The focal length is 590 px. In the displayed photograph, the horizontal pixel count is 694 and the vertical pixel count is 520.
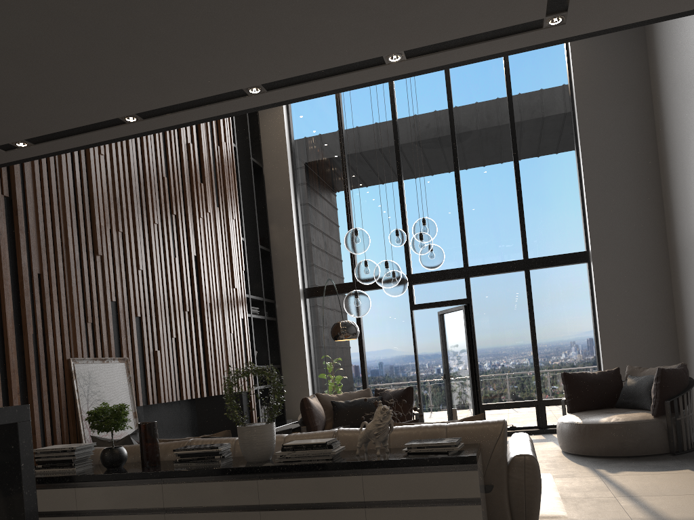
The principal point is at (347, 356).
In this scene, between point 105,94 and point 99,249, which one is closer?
point 105,94

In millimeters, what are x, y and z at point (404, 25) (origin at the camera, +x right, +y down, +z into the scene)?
(251, -1451, 2598)

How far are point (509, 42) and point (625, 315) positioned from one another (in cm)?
614

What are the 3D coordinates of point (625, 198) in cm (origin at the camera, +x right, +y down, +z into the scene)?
(380, -216, 807)

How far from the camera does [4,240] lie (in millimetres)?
4129

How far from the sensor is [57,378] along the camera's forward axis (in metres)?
4.53

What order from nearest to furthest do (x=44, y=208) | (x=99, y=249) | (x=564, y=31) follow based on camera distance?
(x=564, y=31) < (x=44, y=208) < (x=99, y=249)

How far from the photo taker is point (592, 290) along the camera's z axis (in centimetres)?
835

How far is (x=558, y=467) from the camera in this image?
590 cm

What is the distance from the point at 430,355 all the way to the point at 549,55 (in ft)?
60.8

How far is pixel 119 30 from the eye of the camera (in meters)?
2.45

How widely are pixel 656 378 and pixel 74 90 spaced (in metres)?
5.69

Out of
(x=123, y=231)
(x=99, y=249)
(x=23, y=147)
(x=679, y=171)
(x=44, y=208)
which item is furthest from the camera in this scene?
(x=679, y=171)

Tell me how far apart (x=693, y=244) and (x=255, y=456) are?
6087mm

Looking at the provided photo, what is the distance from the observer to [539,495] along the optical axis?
3199mm

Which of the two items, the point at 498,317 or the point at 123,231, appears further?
the point at 498,317

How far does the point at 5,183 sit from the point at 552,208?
23.0ft

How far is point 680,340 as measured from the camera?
7781 mm

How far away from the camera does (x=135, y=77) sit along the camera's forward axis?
2.83 meters

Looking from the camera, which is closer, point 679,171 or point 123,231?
point 123,231

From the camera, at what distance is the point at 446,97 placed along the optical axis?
8.97 metres

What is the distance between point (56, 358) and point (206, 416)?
9.81 feet

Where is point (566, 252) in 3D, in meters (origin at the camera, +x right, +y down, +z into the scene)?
(3.16, -1.50, 8.53)
